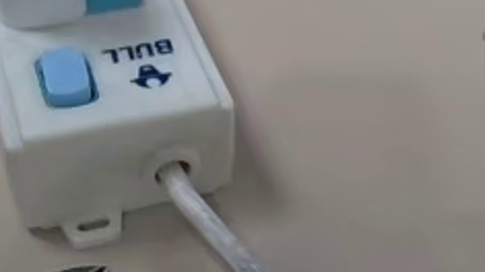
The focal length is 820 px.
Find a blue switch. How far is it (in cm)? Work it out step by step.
Pixel: (62, 77)
Edges: (40, 84), (91, 71)
Apparent size = sqrt((91 - 40)^2 + (84 - 71)^2) = 53 px
Physical size ≈ 1.2 cm
Depth = focal length * physical size / apparent size = 820 * 1.2 / 53 = 18.6 cm
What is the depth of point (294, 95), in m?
0.24
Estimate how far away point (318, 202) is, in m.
0.22
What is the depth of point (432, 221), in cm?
21.8
